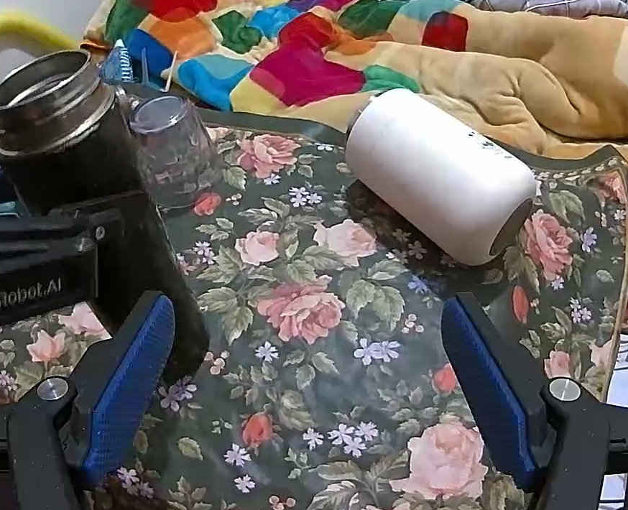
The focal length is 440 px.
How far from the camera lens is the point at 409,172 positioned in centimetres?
28.8

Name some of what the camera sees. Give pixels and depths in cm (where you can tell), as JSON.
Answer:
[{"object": "floral cloth", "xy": [339, 360], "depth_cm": 28.2}, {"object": "white bottle", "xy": [443, 180], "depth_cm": 27.1}, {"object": "clear glass", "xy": [174, 144]}]

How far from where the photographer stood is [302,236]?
1.124 ft

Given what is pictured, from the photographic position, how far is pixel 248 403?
269mm

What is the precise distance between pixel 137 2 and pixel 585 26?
786 millimetres

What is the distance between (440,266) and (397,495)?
0.16 metres

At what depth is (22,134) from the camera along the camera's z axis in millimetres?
135

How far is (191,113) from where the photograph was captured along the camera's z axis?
332 millimetres

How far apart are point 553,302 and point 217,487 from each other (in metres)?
0.28

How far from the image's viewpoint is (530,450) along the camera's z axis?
0.07 metres

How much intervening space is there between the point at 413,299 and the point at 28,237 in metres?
0.24

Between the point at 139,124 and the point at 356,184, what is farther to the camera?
the point at 356,184

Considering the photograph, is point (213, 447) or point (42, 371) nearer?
point (213, 447)

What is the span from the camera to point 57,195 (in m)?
0.15

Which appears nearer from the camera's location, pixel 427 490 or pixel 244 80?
pixel 427 490

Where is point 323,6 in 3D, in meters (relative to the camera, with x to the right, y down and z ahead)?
(0.020, -0.463, 0.743)

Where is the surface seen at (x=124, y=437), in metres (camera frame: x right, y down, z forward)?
(-0.038, 0.039, 0.080)

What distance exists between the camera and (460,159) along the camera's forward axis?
0.877 feet
